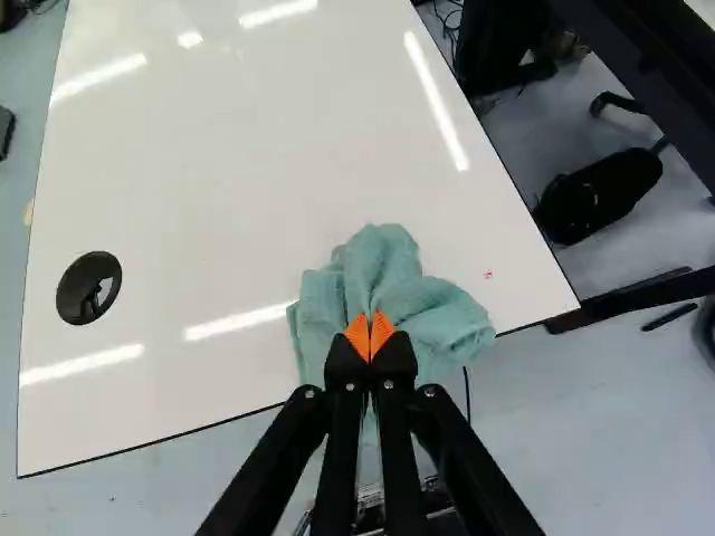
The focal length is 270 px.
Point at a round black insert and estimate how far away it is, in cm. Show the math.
Position in the image: (87, 289)
Endpoints: (71, 322), (106, 252)
Size in the image = sqrt((106 - 71)**2 + (322 - 252)**2) = 78 px
True size ~ 8.1 cm
Depth = focal length * true size / size in the image = 270 * 8.1 / 78 = 28.0 cm
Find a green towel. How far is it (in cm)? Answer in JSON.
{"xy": [373, 273], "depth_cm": 21.2}
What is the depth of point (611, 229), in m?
1.06
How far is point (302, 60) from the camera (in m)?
0.36
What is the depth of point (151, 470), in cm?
94.8
